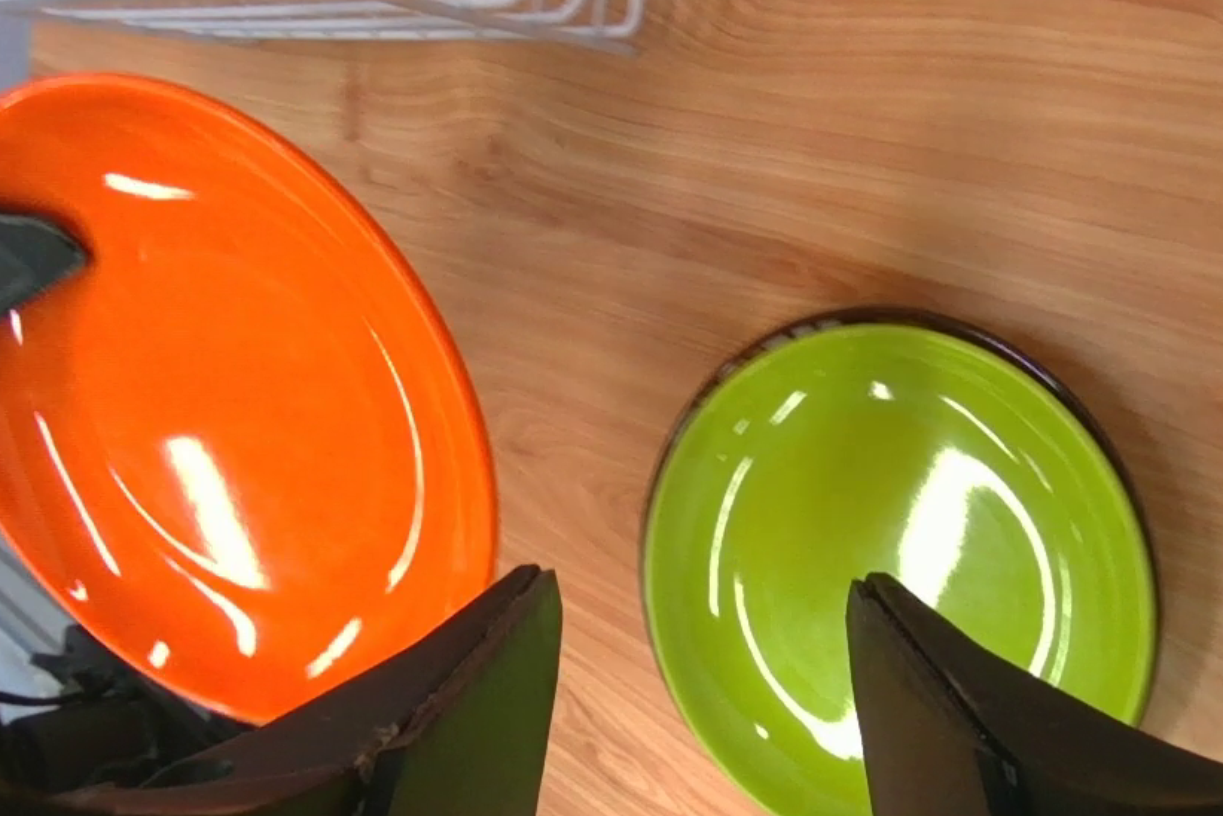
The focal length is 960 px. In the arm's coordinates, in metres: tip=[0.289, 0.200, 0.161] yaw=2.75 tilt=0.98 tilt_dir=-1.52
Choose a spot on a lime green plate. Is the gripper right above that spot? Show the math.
Lime green plate: pixel (881, 448)
Spot straight below the gripper: (971, 524)
Gap right in the image ≈ -0.026 m
Gap up in the image ≈ 0.022 m
Image right, in the arm's axes = (cos(yaw), sin(yaw)) = (cos(2.75), sin(2.75)) = (-0.924, 0.382)
Image up, in the arm's axes = (-sin(yaw), cos(yaw)) = (-0.382, -0.924)
Move = gap right * image right + gap up * image up = -0.026 * (-0.924, 0.382) + 0.022 * (-0.382, -0.924) = (0.016, -0.030) m
Goal = tip + move = (0.289, 0.200) + (0.016, -0.030) = (0.305, 0.170) m
Distance to move = sqrt(0.016^2 + (-0.030)^2) = 0.034 m
Lined up (within 0.02 m)? 0.034 >= 0.02, so no
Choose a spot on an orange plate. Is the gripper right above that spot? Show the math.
Orange plate: pixel (213, 416)
Spot straight below the gripper: (971, 524)
Gap right in the image ≈ -0.143 m
Gap up in the image ≈ 0.031 m
Image right, in the arm's axes = (cos(yaw), sin(yaw)) = (cos(2.75), sin(2.75)) = (-0.924, 0.382)
Image up, in the arm's axes = (-sin(yaw), cos(yaw)) = (-0.382, -0.924)
Move = gap right * image right + gap up * image up = -0.143 * (-0.924, 0.382) + 0.031 * (-0.382, -0.924) = (0.120, -0.083) m
Goal = tip + move = (0.289, 0.200) + (0.120, -0.083) = (0.409, 0.117) m
Distance to move = sqrt(0.120^2 + (-0.083)^2) = 0.146 m
Lined up (within 0.02 m)? 0.146 >= 0.02, so no
